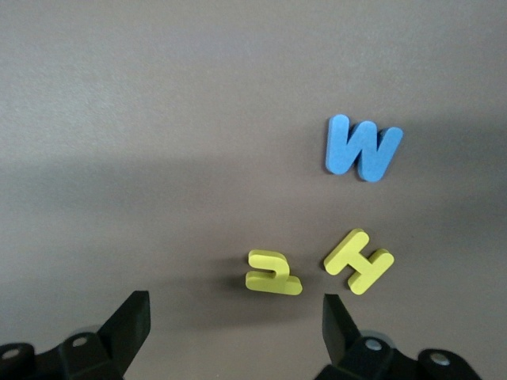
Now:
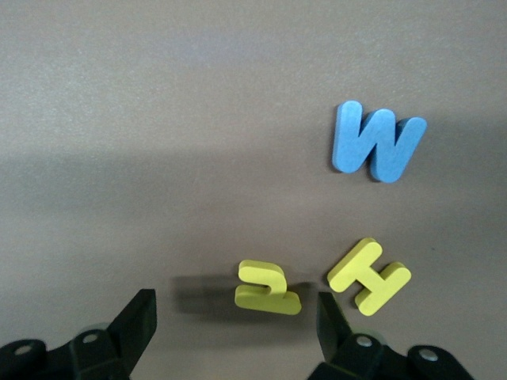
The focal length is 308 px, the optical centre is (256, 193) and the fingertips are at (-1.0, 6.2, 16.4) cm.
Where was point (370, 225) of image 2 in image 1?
[358, 217]
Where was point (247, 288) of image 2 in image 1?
[256, 273]
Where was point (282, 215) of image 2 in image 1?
[284, 211]
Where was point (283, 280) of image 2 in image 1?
[287, 266]
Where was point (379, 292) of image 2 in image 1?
[367, 274]
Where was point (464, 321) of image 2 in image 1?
[441, 297]
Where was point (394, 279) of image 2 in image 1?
[380, 262]
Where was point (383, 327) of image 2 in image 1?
[371, 304]
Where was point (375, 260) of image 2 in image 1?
[363, 247]
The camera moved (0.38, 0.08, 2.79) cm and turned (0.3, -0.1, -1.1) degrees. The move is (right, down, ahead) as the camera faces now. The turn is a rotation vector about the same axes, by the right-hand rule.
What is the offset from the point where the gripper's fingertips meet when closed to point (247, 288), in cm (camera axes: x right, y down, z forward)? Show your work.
In image 1: (256, 273)
Lens distortion: small
Without the rotation = (256, 273) rotated by (-0.3, 0.1, 1.1) degrees = (255, 275)
Parallax in y = 275 - 288 = -13 px
Pixels from centre = 275 - 193 = 82 px
Depth = (focal length * move down - pixels from centre * move ahead) / parallax = (308 * 0.08 - 82 * 2.79) / (-13) = (24.64 - 228.78) / (-13) = -204.14 / (-13) = 15.7 cm
Right of the camera = (x - centre x) * depth / focal length = (247 - 256) * 15.7 / 308 = -0.5 cm
Down from the camera = (y - centre y) * depth / focal length = (288 - 193) * 15.7 / 308 = 4.8 cm
Offset = (right, down, depth) - fingertips = (-0.5, 4.8, 15.7) - (-1.0, 6.2, 16.4) = (0.5, -1.4, -0.7) cm
Between the fingers? maybe
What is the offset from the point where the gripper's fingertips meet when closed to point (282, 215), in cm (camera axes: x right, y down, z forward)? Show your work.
In image 1: (284, 211)
Lens distortion: small
Without the rotation = (284, 211) rotated by (-0.3, 0.1, 1.1) degrees = (284, 213)
Parallax in x = 284 - 282 = 2 px, too small to triangulate
Depth: about 15.1 cm
Right of the camera = (x - centre x) * depth / focal length = (282 - 256) * 15.1 / 308 = 1.3 cm
Down from the camera = (y - centre y) * depth / focal length = (215 - 193) * 15.1 / 308 = 1.1 cm
Offset = (right, down, depth) - fingertips = (1.3, 1.1, 15.1) - (-1.0, 6.2, 16.4) = (2.3, -5.1, -1.3) cm
Between the fingers? no
